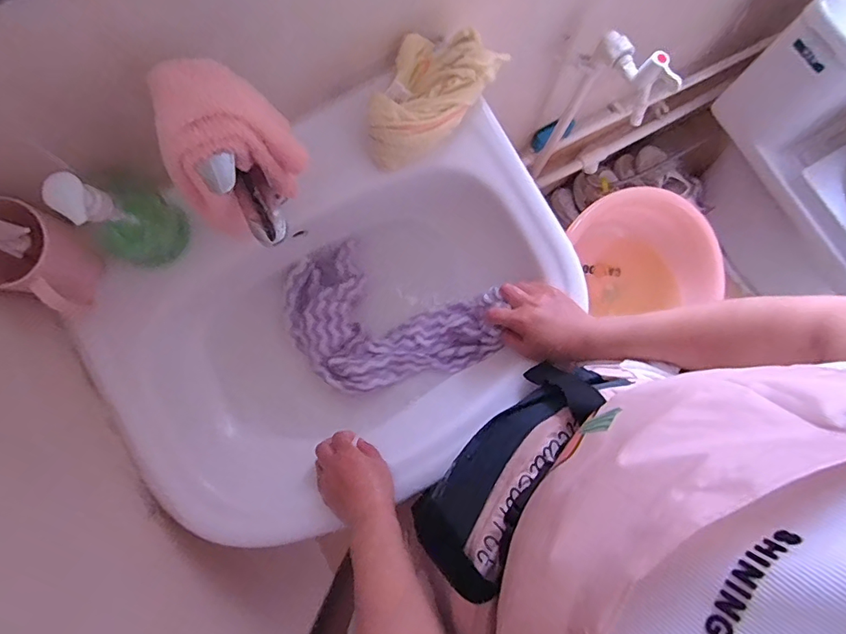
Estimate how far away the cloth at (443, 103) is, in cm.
54.5
